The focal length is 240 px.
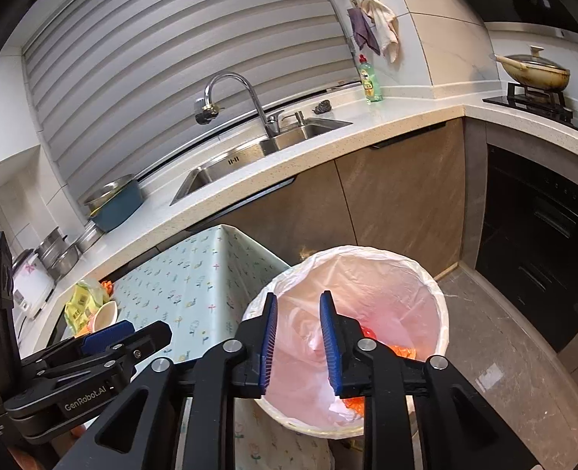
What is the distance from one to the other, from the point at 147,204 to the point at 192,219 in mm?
432

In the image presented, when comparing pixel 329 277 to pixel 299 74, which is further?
pixel 299 74

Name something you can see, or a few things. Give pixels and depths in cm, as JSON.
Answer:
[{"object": "bin", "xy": [431, 282], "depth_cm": 23.3}, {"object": "pale crumpled plastic bag", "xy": [310, 338], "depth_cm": 38.5}]

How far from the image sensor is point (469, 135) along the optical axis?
57.8 cm

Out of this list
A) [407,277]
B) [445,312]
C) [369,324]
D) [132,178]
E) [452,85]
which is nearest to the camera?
[445,312]

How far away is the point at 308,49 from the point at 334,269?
1080 mm

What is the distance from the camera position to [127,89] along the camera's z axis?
0.759m

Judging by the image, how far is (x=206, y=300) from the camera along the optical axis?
330 mm

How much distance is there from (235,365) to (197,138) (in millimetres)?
1115

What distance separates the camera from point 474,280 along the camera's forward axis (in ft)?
2.806

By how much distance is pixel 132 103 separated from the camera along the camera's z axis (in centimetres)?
80.3

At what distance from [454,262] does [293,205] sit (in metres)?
0.857

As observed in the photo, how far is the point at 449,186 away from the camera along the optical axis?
0.686 m

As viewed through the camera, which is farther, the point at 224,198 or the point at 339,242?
the point at 339,242

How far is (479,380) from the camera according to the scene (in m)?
0.536

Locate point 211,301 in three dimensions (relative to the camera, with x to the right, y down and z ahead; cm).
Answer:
(-11.3, 9.5, 32.4)

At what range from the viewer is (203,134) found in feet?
3.240

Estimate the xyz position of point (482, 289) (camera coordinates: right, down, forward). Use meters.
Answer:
(0.885, 0.246, 0.808)
